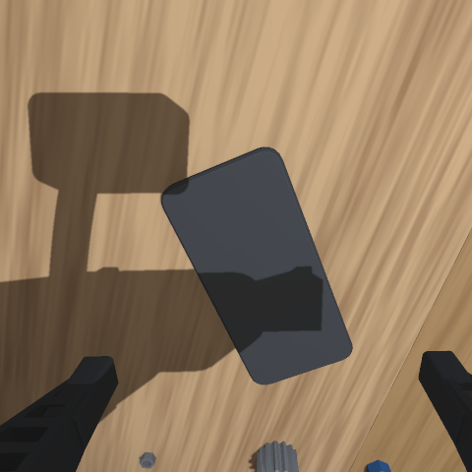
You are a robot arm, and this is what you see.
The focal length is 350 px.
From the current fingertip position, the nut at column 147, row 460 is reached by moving 8.4 centimetres to the left, 16.9 centimetres down and 9.1 centimetres forward.
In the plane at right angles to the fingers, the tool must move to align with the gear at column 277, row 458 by 0.9 centimetres to the right and 15.8 centimetres down.
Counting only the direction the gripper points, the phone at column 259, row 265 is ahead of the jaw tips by 9.4 centimetres.
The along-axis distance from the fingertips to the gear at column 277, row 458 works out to 8.4 centimetres.
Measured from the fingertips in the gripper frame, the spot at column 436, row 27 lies 8.0 centimetres to the right, 10.3 centimetres up and 10.8 centimetres forward.
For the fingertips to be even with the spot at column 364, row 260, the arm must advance 10.3 centimetres.
